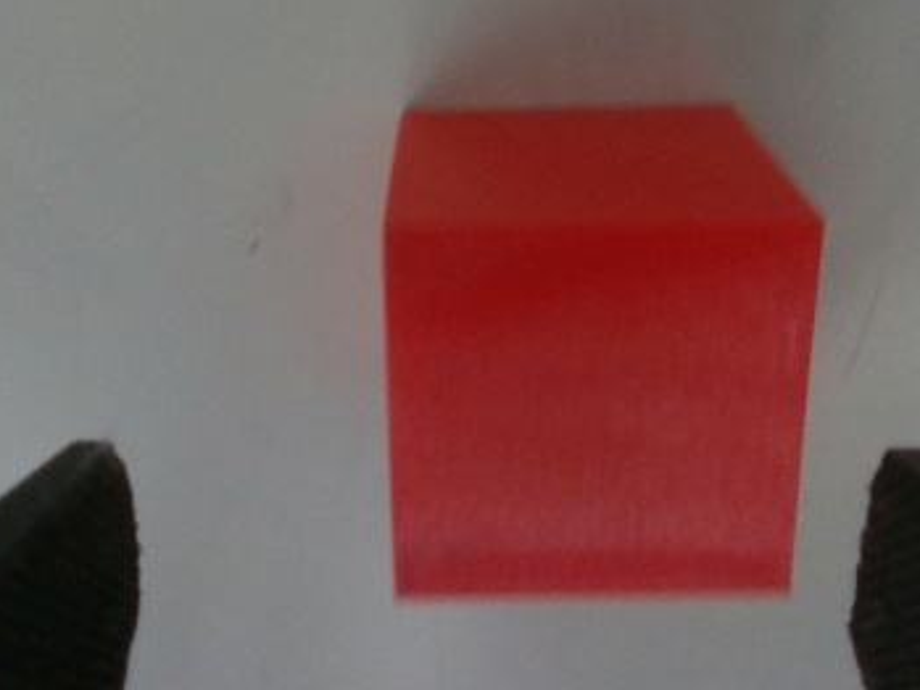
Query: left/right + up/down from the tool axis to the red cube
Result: Move 1.2 cm right and 1.4 cm up to align with the red cube.
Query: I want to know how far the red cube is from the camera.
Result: About 12.9 cm from the camera.
